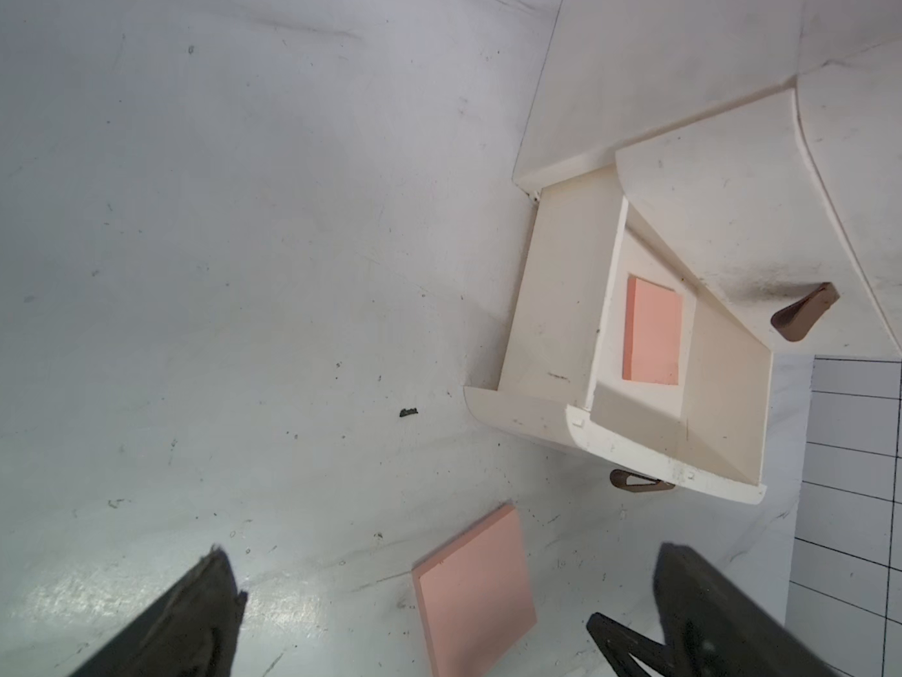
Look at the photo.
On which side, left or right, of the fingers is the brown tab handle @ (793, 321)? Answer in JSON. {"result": "right"}
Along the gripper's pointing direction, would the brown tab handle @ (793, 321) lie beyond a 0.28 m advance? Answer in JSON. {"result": false}
